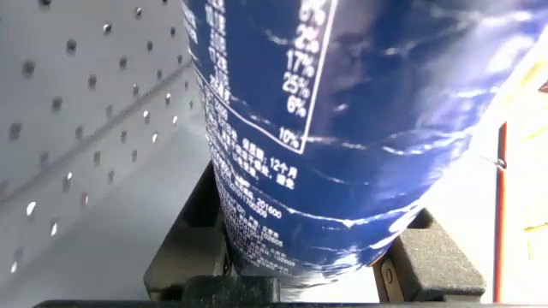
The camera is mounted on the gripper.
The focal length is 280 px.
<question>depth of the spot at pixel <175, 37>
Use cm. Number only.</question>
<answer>19.8</answer>
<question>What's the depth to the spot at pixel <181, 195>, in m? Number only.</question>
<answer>0.217</answer>
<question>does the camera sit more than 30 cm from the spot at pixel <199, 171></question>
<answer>no</answer>
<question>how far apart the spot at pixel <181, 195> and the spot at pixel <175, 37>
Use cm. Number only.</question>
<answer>11.6</answer>
